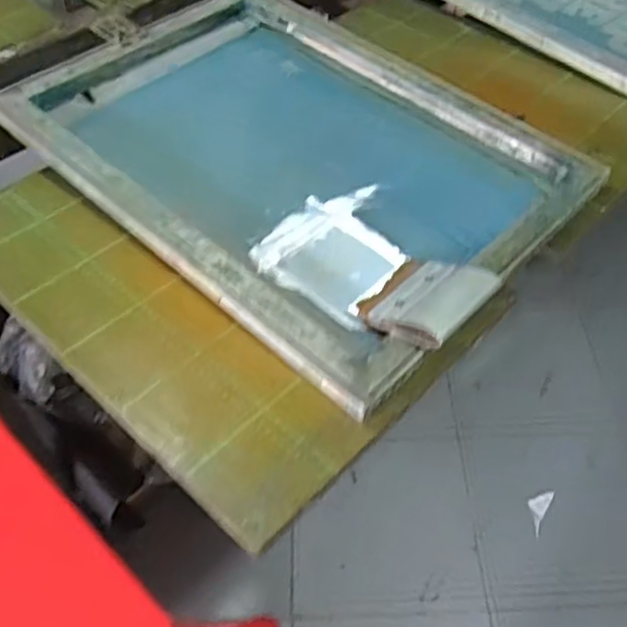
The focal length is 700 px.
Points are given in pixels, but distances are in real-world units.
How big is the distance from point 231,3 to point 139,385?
69.3 centimetres

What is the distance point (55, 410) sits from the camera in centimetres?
124.7

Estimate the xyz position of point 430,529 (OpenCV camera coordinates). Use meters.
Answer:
(0.263, 0.485, 1.593)

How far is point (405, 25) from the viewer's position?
116.3cm

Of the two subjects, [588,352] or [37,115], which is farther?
[588,352]

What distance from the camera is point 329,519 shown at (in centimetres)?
160.1

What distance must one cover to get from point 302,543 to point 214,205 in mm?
968

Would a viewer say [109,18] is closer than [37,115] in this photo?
No

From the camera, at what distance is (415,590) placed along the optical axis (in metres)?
1.50

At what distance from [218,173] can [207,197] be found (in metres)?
0.04

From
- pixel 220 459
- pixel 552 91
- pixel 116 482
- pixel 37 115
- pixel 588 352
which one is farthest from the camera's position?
pixel 588 352

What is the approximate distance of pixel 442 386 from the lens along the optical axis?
181.2cm

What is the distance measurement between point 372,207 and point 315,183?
8.2 centimetres

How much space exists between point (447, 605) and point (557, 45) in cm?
110.4

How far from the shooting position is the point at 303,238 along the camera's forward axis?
32.38 inches

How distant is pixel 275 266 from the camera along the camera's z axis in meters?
0.80

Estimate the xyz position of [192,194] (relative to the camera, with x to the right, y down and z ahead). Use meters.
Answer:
(-0.145, -0.143, 0.845)

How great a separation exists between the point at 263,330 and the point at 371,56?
524mm

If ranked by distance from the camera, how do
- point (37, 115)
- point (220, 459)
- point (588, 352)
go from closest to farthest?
point (220, 459)
point (37, 115)
point (588, 352)

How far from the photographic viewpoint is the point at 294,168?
0.90 meters

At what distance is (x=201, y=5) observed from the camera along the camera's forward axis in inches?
43.52

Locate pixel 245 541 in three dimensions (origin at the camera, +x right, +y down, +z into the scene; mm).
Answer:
(-59, 197, 620)

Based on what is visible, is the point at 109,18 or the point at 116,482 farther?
the point at 116,482
